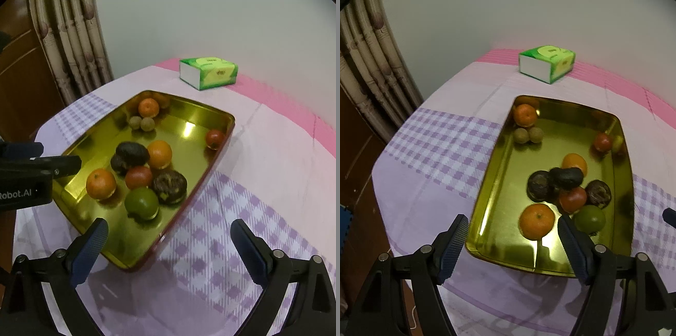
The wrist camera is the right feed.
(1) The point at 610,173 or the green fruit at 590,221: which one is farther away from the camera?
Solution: point at 610,173
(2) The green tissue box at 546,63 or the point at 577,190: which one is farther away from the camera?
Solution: green tissue box at 546,63
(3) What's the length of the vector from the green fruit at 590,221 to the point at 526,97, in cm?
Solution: 20.1
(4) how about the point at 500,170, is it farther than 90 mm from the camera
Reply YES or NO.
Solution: YES
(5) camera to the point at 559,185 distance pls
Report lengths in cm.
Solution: 16.2
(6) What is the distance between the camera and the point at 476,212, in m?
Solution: 0.160
